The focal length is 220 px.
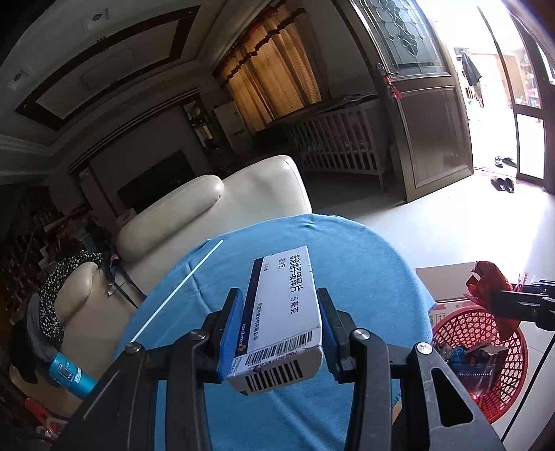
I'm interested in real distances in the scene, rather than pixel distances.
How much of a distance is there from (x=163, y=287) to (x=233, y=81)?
14.341 feet

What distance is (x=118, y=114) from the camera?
10.210 ft

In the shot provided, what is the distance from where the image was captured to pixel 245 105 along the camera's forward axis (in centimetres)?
391.7

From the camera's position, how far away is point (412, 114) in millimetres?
1240

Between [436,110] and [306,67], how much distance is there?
6.043ft

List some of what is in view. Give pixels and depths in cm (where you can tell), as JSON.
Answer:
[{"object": "tabletop", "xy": [364, 264], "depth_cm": 43.9}, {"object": "box", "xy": [281, 314], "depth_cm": 9.7}, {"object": "basket", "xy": [489, 353]}, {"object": "straw", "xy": [176, 290], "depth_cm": 65.6}]

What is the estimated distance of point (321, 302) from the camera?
4.06 inches

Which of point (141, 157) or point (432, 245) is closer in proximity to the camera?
point (432, 245)

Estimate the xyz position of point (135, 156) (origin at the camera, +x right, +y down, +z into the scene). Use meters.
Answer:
(-2.921, -1.472, 3.666)

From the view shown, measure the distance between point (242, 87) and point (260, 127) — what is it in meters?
0.92

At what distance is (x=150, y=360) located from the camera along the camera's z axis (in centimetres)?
6.2

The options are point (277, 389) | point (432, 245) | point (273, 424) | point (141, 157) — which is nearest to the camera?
point (273, 424)

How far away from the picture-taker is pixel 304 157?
8.497ft

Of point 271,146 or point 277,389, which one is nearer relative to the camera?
point 277,389

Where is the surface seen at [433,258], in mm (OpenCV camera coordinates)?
(909, 180, 1022)

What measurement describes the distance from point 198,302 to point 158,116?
4697mm

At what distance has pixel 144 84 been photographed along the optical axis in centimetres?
286.8

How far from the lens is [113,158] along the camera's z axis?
3405 millimetres
